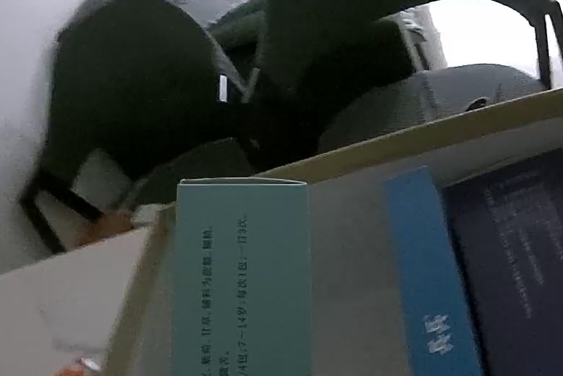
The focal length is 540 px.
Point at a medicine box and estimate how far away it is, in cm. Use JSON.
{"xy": [242, 342], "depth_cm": 12.8}
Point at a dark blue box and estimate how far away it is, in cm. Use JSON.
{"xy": [556, 306], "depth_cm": 18.2}
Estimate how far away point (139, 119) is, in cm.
115.5
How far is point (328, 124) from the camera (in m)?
1.025
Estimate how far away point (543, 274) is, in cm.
19.2
